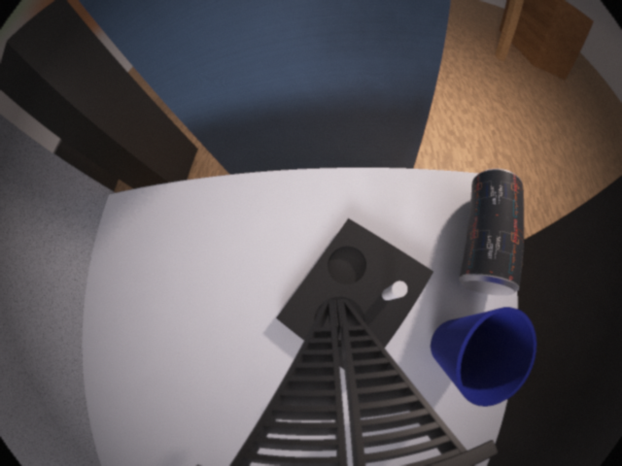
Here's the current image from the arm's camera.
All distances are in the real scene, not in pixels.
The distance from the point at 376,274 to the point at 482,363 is 14.4 centimetres.
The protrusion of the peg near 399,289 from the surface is 7.0 centimetres.
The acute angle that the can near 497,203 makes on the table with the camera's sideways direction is 69 degrees.
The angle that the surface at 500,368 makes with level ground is 83 degrees.
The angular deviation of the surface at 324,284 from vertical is 90 degrees.
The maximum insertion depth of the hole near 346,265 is 0.8 centimetres.
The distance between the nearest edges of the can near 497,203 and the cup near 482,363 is 2.7 centimetres.
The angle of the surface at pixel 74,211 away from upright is 0 degrees.
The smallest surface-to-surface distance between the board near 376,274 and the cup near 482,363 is 3.7 centimetres.
